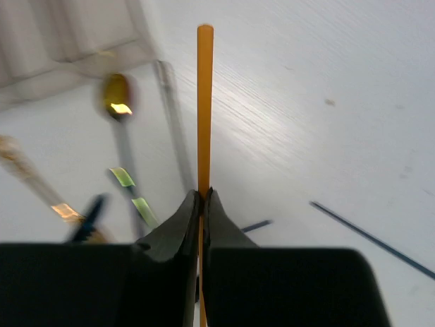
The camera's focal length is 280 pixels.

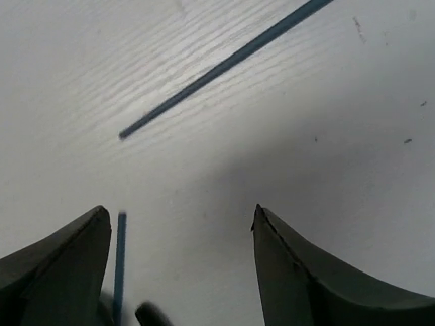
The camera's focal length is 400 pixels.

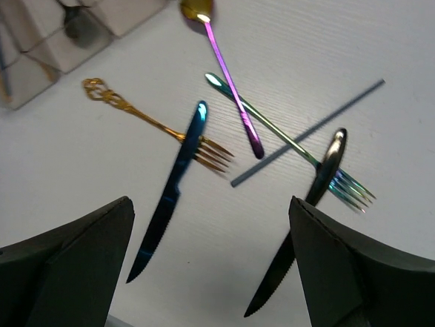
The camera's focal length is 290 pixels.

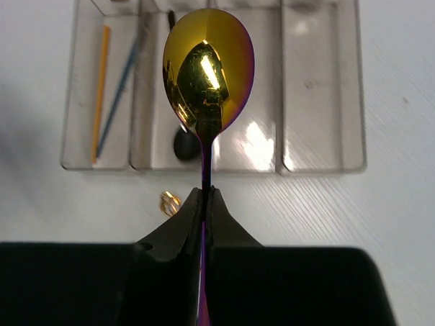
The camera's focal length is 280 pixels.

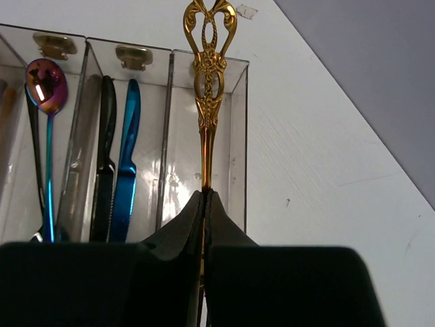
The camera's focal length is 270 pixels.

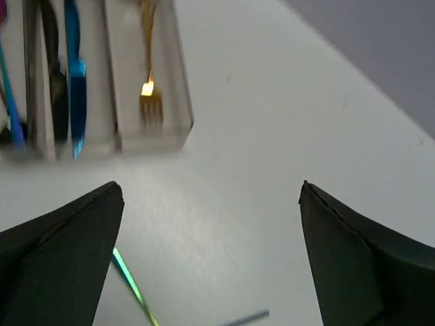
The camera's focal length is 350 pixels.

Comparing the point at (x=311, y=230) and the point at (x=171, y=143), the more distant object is the point at (x=171, y=143).
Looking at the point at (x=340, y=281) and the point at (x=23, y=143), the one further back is the point at (x=23, y=143).
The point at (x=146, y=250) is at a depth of 39.2 cm.
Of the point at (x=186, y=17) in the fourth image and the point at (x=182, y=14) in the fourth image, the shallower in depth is the point at (x=186, y=17) in the fourth image.
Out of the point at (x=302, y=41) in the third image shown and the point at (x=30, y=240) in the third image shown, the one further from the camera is the point at (x=302, y=41) in the third image shown.
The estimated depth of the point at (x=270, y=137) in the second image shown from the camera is 23.6 cm.
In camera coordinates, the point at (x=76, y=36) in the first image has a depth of 28.3 cm.
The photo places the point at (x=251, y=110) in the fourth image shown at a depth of 34.9 cm.
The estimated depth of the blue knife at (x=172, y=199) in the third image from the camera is 31.7 cm.
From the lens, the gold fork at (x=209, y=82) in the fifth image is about 13.1 cm away.
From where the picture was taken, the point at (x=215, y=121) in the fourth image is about 12.1 cm away.
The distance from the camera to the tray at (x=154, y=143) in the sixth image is 43.1 cm.
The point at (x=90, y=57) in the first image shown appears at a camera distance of 28.5 cm.
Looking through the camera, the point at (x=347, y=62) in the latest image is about 51.8 cm away.
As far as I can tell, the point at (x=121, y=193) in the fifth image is 27.7 cm from the camera.
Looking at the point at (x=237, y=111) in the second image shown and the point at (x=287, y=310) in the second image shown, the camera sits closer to the point at (x=287, y=310) in the second image shown.
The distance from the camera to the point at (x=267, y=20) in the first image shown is 27.9 cm.
